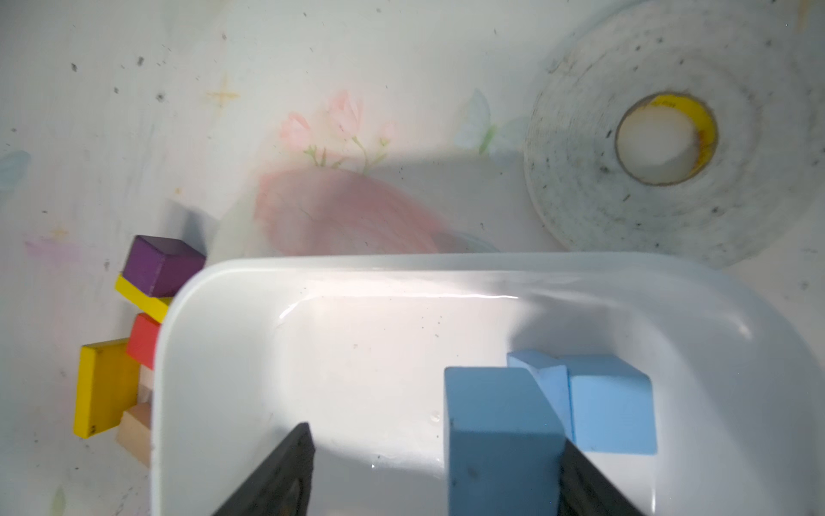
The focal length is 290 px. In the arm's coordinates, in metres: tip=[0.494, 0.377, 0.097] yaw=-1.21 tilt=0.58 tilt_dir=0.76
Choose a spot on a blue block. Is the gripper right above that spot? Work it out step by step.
Blue block: at (502, 425)
Going straight down, the gripper lands at: (449, 374)
Offset right in the image: about 0.025 m
Offset up in the image: about 0.013 m (measured in the arm's xy plane; from this camera angle, the point appears below the landing spot)
Image right, in the arm's axes = (cos(yaw), sin(yaw)) = (cos(-1.21), sin(-1.21)) = (0.353, -0.936)
Image up, in the arm's axes = (-sin(yaw), cos(yaw)) = (0.936, 0.353)
Move = offset right * image right + offset up * image up = 0.025 * (0.353, -0.936) + 0.013 * (0.936, 0.353) = (0.021, -0.019) m
Target = tip + move = (0.494, 0.377) + (0.021, -0.019) = (0.515, 0.358) m
Length of the move = sqrt(0.021^2 + (-0.019)^2) = 0.028 m
Lined up (within 0.02 m)? 0.028 >= 0.02, so no
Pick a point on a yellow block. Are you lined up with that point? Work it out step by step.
Yellow block: at (110, 370)
Going straight down, the gripper lands at: (449, 374)
Offset right in the image: about -0.239 m
Offset up in the image: about -0.010 m
Image right, in the arm's axes = (cos(yaw), sin(yaw)) = (cos(-1.21), sin(-1.21)) = (0.353, -0.936)
Image up, in the arm's axes = (-sin(yaw), cos(yaw)) = (0.936, 0.353)
Move = offset right * image right + offset up * image up = -0.239 * (0.353, -0.936) + (-0.010) * (0.936, 0.353) = (-0.094, 0.220) m
Target = tip + move = (0.494, 0.377) + (-0.094, 0.220) = (0.400, 0.597) m
Length of the move = sqrt((-0.094)^2 + 0.220^2) = 0.239 m
Lined up (within 0.02 m)? 0.239 >= 0.02, so no
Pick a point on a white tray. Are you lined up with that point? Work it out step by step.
White tray: at (328, 342)
Going straight down, the gripper lands at: (449, 374)
Offset right in the image: about -0.076 m
Offset up in the image: about 0.013 m
Image right, in the arm's axes = (cos(yaw), sin(yaw)) = (cos(-1.21), sin(-1.21)) = (0.353, -0.936)
Image up, in the arm's axes = (-sin(yaw), cos(yaw)) = (0.936, 0.353)
Move = offset right * image right + offset up * image up = -0.076 * (0.353, -0.936) + 0.013 * (0.936, 0.353) = (-0.015, 0.076) m
Target = tip + move = (0.494, 0.377) + (-0.015, 0.076) = (0.479, 0.453) m
Length of the move = sqrt((-0.015)^2 + 0.076^2) = 0.077 m
Lined up (within 0.02 m)? 0.077 >= 0.02, so no
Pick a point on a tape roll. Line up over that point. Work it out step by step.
Tape roll: at (711, 52)
Going straight down, the gripper lands at: (449, 374)
Offset right in the image: about 0.125 m
Offset up in the image: about 0.150 m
Image right, in the arm's axes = (cos(yaw), sin(yaw)) = (cos(-1.21), sin(-1.21)) = (0.353, -0.936)
Image up, in the arm's axes = (-sin(yaw), cos(yaw)) = (0.936, 0.353)
Move = offset right * image right + offset up * image up = 0.125 * (0.353, -0.936) + 0.150 * (0.936, 0.353) = (0.185, -0.064) m
Target = tip + move = (0.494, 0.377) + (0.185, -0.064) = (0.679, 0.313) m
Length of the move = sqrt(0.185^2 + (-0.064)^2) = 0.196 m
Lined up to begin with (within 0.02 m)? 0.196 >= 0.02, so no
